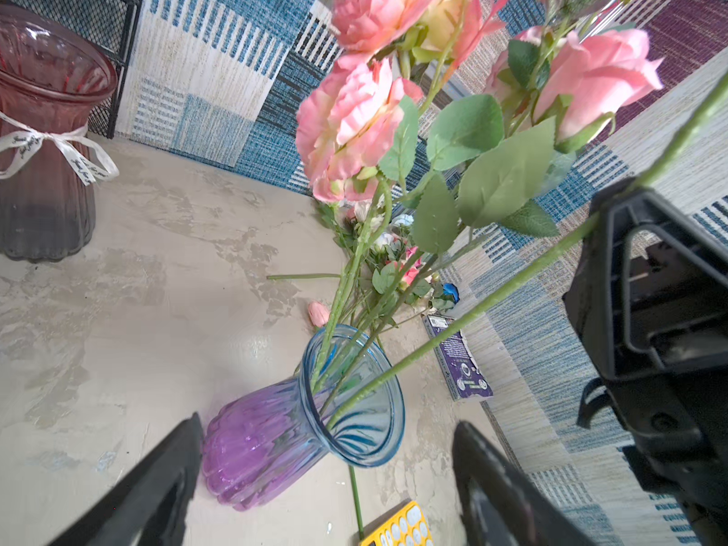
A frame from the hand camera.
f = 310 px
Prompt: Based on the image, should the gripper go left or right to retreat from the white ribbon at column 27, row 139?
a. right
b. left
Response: a

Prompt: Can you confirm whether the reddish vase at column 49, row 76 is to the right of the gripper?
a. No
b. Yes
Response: a

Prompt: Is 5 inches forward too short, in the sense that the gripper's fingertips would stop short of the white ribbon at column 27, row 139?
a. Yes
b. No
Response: a

